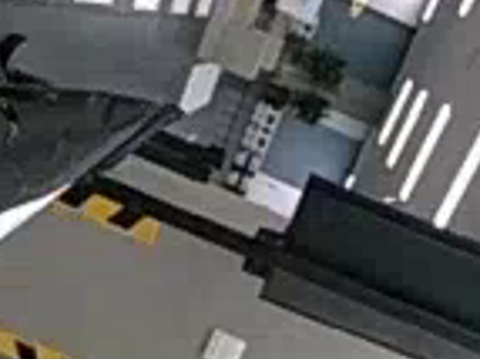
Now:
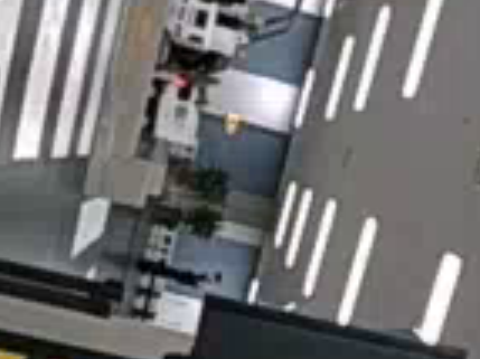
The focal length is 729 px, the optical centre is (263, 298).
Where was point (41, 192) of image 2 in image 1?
[155, 48]
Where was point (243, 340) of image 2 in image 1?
[340, 228]
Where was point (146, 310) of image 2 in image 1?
[237, 187]
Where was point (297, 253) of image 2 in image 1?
[400, 154]
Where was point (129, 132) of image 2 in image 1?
out of view
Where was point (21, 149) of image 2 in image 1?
out of view
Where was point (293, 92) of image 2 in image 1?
out of view
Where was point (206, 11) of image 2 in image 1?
out of view
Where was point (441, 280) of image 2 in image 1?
out of view
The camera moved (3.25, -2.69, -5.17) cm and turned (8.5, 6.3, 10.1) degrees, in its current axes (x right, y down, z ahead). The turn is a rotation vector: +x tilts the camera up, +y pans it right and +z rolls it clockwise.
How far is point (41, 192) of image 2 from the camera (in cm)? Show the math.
Match in image 1: (155, 48)
Lens distortion: small
With the camera's turn undone = (155, 48) rotated by (-8.5, -6.3, -10.1) degrees = (45, 188)
Parallax in x = 45 − 41 = 4 px, too small to triangulate
Depth by eye ≈ 441.0 cm
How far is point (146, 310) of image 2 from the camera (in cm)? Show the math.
Match in image 1: (237, 187)
Lens distortion: small
With the camera's turn undone = (237, 187) rotated by (-8.5, -6.3, -10.1) degrees = (147, 308)
Parallax in y = 308 − 310 = -2 px, too small to triangulate
Depth by eye ≈ 858.8 cm
